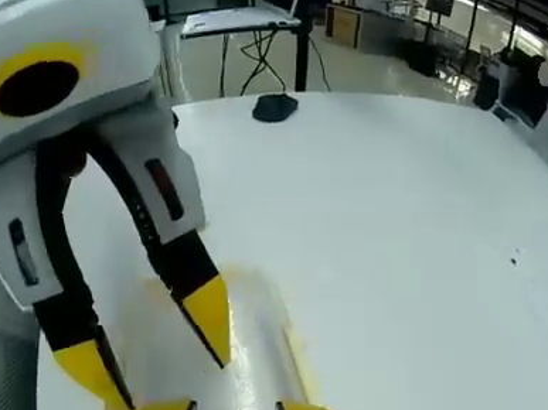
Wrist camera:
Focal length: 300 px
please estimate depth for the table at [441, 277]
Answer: I'd say 29.1 cm.
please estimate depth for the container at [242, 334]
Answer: I'd say 23.3 cm.
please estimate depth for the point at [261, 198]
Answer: I'd say 36.0 cm.
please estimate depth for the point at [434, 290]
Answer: I'd say 27.8 cm.
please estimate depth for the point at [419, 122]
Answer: I'd say 58.3 cm.
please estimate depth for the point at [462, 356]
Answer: I'd say 22.3 cm.
